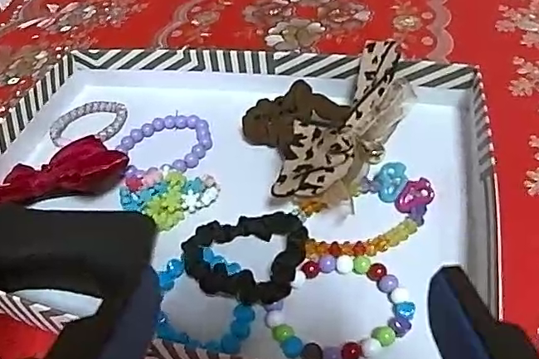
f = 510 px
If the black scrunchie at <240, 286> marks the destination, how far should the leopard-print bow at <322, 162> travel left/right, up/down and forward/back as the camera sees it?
Left by 1.7 in; down by 2.4 in; back by 1.1 in
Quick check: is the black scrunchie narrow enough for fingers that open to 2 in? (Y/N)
N
